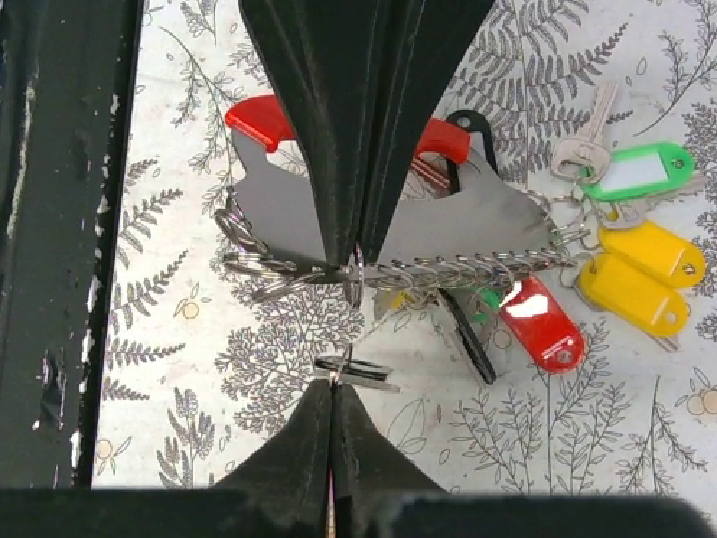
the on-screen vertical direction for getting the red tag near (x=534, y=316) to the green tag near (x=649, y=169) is up
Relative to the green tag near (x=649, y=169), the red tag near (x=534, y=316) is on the left in the image.
